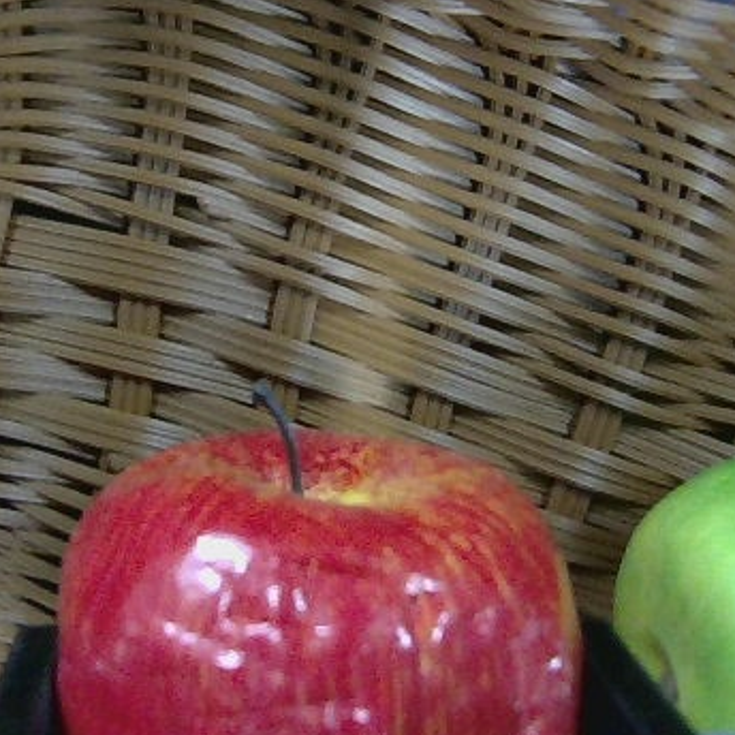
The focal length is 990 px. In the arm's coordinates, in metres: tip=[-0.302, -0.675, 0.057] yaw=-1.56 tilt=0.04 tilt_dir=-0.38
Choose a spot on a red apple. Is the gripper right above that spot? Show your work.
Red apple: pixel (319, 637)
Spot straight below the gripper: (312, 669)
Offset right in the image: about -0.003 m
Offset up in the image: about 0.022 m
Image right, in the arm's axes = (cos(yaw), sin(yaw)) = (cos(-1.56), sin(-1.56)) = (0.011, -1.000)
Image up, in the arm's axes = (-sin(yaw), cos(yaw)) = (1.000, 0.011)
Move = offset right * image right + offset up * image up = -0.003 * (0.011, -1.000) + 0.022 * (1.000, 0.011) = (0.022, 0.003) m
New position = tip + move = (-0.302, -0.675) + (0.022, 0.003) = (-0.280, -0.672) m
Length of the move = sqrt(0.022^2 + 0.003^2) = 0.022 m
Lined up (within 0.02 m)? 0.022 >= 0.02, so no
